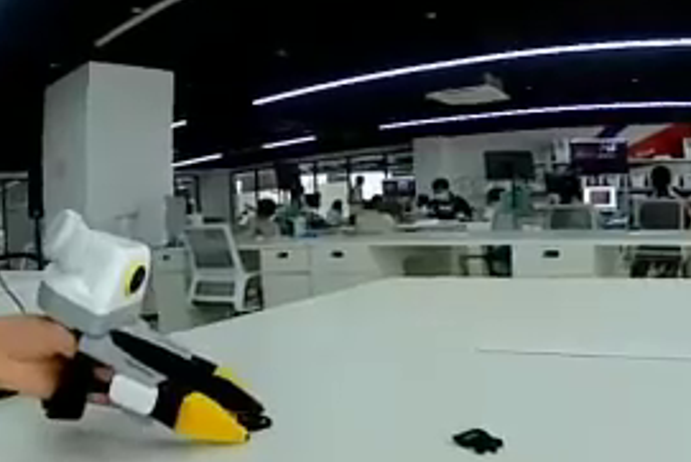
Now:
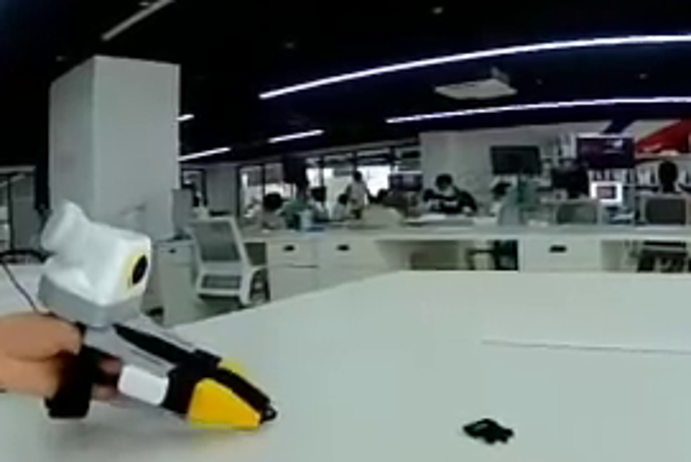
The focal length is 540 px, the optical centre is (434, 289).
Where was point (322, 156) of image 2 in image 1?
[315, 163]
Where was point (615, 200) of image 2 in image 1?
[609, 205]
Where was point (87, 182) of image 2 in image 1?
[80, 189]
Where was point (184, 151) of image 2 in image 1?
[178, 158]
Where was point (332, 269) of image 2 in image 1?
[326, 275]
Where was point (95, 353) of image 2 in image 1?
[89, 360]
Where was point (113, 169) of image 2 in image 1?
[106, 176]
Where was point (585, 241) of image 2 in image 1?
[578, 246]
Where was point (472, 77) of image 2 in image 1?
[467, 83]
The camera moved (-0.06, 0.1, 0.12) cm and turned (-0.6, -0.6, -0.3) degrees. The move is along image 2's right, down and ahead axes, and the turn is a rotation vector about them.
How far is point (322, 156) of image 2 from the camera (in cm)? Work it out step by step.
Same point in image 1: (315, 163)
Lens distortion: small
Without the rotation = (315, 163) rotated by (0.6, 0.6, 0.3) degrees = (321, 157)
Parallax in x = 321 - 322 = -1 px, too small to triangulate
Depth: about 505.6 cm
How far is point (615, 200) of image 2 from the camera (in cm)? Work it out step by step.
Same point in image 1: (609, 205)
Lens distortion: too large to triangulate
Depth: about 477.3 cm
